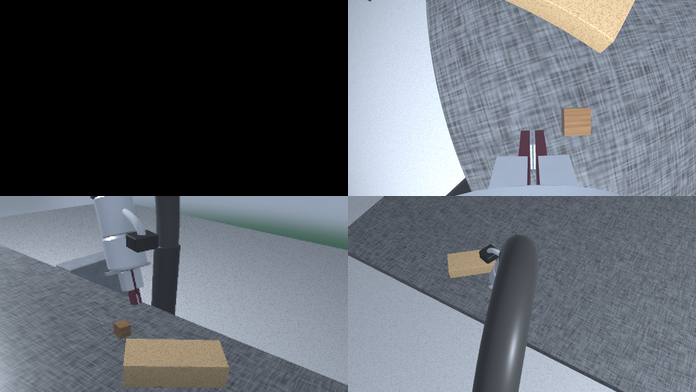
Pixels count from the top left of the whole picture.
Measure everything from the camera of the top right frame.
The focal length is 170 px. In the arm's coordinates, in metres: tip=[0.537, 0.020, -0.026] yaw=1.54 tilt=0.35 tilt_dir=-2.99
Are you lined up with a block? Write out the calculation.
Block: at (576, 121)
Where the gripper would land: (535, 131)
Error right in the picture ~ 0.036 m
Error up in the picture ~ 0.011 m
Picture right, in the arm's axes = (cos(yaw), sin(yaw)) = (cos(1.54), sin(1.54)) = (0.031, 1.000)
Picture up, in the arm's axes = (-sin(yaw), cos(yaw)) = (-1.000, 0.031)
Move = error right * picture right + error up * picture up = 0.036 * (0.031, 1.000) + 0.011 * (-1.000, 0.031) = (-0.010, 0.036) m
Goal = tip + move = (0.537, 0.020) + (-0.010, 0.036) = (0.527, 0.056) m
Distance to move = sqrt((-0.010)**2 + 0.036**2) = 0.037 m
Lined up (within 0.02 m)? 0.037 >= 0.02, so no
